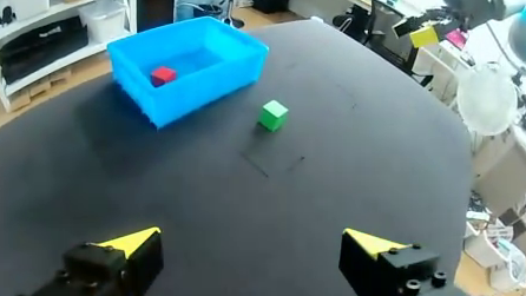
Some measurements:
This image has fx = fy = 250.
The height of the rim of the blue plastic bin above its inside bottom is 6.6 cm.
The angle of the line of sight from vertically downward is 43 deg.
